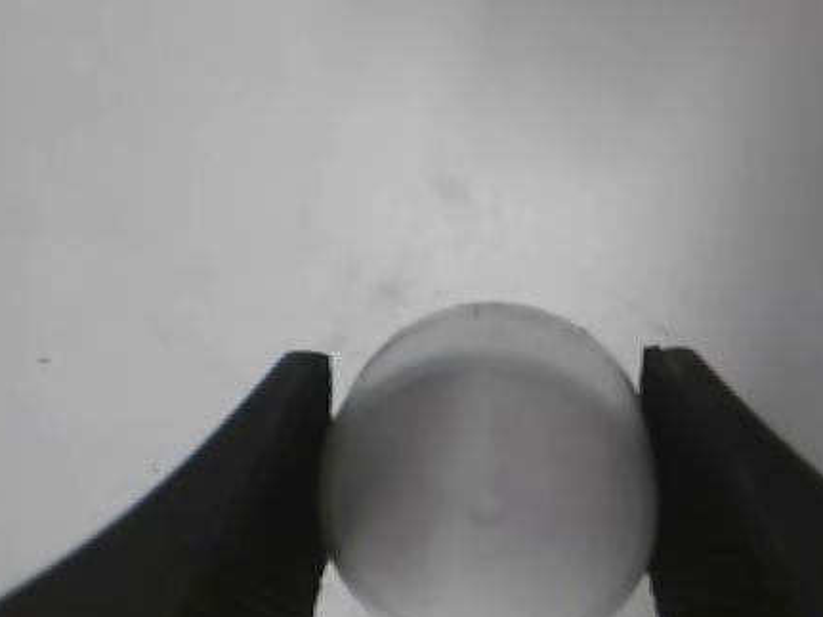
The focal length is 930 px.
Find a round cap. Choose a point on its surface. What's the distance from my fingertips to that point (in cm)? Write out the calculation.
Where the fingertips would meet: pixel (489, 420), depth ≈ 12.1 cm
Round cap: pixel (487, 476), depth ≈ 10.6 cm
Forward = object depth - fingertip depth = 10.6 - 12.1 = -1.5 cm
Right of the fingertips ≈ 0.0 cm
Down from the fingertips ≈ 0.3 cm
Total distance = √(forward² + right² + down²) = √((-1.5)² + 0.0² + 0.3²) = 1.5 cm
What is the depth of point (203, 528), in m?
0.079
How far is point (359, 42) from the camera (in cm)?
21.9
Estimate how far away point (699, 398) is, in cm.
10.2
